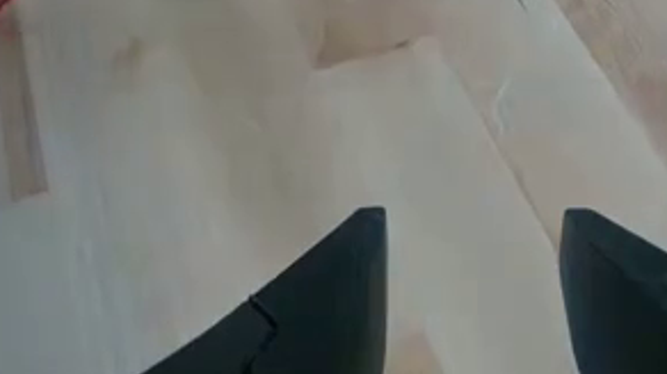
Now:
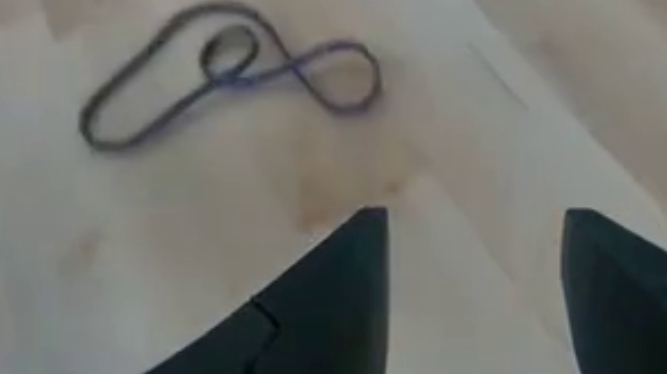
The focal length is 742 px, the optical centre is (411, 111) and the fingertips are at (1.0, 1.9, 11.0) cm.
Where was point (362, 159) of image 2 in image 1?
[378, 18]
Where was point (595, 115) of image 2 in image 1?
[584, 22]
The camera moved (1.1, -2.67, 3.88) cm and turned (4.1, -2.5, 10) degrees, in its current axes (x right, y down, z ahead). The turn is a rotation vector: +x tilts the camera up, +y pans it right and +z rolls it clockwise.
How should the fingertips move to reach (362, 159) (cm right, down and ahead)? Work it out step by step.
In image 1: (378, 18)
Lens distortion: small
Without the rotation = (378, 18) rotated by (-4.1, 2.5, -10) degrees = (399, 76)
Parallax in y = 76 - 159 = -83 px
Pixels from centre = 76 - 111 = -35 px
Depth = (focal length * move down - pixels from centre * move ahead) / parallax = (742 * (-2.67) - (-35) * 3.88) / (-83) = (-1981.14 - (-135.8)) / (-83) = -1845.34 / (-83) = 22.2 cm
Right of the camera = (x - centre x) * depth / focal length = (362 - 411) * 22.2 / 742 = -1.5 cm
Down from the camera = (y - centre y) * depth / focal length = (159 - 111) * 22.2 / 742 = 1.4 cm
From the fingertips = (right, down, depth) - fingertips = (-1.5, 1.4, 22.2) - (1.0, 1.9, 11.0) = (-2.5, -0.5, 11.2) cm
Is that point where the fingertips would close? no
